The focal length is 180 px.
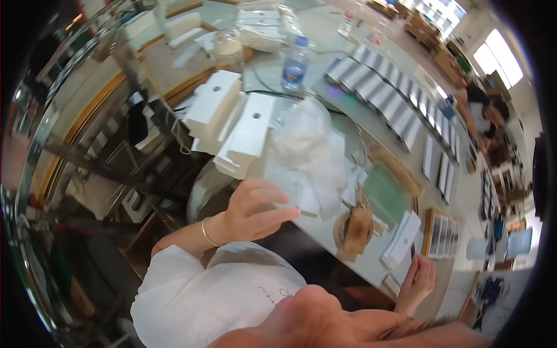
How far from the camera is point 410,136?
33.9 cm

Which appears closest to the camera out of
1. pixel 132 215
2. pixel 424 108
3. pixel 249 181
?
pixel 249 181

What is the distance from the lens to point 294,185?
40.9 centimetres

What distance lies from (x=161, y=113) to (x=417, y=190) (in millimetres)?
865

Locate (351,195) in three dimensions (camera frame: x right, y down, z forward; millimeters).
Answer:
(185, 50, 413)

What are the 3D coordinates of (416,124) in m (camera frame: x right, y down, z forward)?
(0.378, -0.138, 0.358)

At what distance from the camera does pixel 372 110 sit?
0.371 meters

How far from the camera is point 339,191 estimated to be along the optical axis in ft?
1.303

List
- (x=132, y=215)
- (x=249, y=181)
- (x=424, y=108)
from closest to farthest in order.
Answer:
(x=249, y=181) → (x=424, y=108) → (x=132, y=215)

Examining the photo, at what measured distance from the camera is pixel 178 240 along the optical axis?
13.11 inches

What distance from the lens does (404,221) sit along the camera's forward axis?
39.3cm

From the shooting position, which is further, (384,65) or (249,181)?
(384,65)

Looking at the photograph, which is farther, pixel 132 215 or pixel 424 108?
pixel 132 215

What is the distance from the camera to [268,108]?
359 mm

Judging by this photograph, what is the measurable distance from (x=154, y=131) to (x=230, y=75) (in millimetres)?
326

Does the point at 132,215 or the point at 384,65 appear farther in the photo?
the point at 132,215

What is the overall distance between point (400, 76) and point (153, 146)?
0.883 meters

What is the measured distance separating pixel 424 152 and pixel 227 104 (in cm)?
50.4

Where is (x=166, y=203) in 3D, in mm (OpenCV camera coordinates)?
(-677, 171, 945)

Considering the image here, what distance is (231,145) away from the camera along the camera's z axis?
0.345 m

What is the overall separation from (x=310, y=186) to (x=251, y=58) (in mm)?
450

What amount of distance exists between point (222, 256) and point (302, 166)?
345mm

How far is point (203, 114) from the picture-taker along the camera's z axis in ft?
1.037
